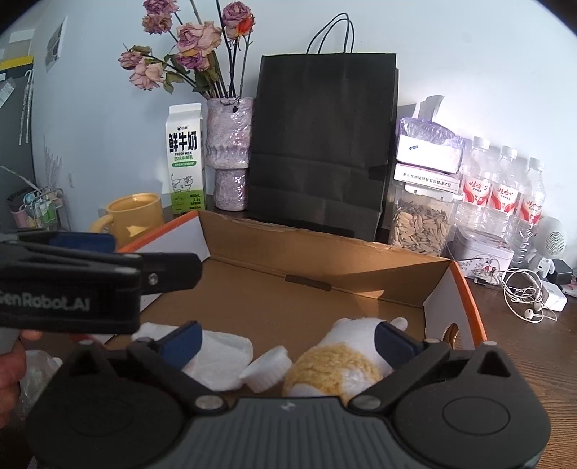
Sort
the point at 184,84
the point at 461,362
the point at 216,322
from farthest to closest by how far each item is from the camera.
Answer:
the point at 184,84 > the point at 216,322 > the point at 461,362

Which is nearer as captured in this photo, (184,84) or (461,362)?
(461,362)

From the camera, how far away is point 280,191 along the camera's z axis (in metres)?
0.49

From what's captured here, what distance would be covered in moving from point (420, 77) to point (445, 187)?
248 millimetres

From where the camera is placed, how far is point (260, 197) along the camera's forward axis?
51.1 cm

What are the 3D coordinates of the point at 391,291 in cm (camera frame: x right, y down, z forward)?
(12.0, 3.7, 29.9)

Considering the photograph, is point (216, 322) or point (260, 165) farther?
point (260, 165)

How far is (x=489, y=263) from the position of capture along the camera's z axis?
0.34 meters

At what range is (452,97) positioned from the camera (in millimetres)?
360

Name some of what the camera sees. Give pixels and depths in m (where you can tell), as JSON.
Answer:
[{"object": "open cardboard box", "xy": [325, 267], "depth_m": 0.315}, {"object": "folded white cloth", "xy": [224, 357], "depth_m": 0.211}, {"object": "dark wooden table", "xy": [523, 346]}, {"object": "small white ridged cap", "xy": [269, 368]}]

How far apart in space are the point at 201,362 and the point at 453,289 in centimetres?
24.4

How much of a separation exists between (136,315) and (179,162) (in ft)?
1.60

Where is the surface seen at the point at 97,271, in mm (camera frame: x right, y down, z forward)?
(-63, 4, 72)

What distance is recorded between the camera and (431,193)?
34.9cm

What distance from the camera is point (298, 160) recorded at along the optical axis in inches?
17.74

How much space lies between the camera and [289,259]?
0.33 meters

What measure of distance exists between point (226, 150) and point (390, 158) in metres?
0.31

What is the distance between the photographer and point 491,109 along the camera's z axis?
0.33 m
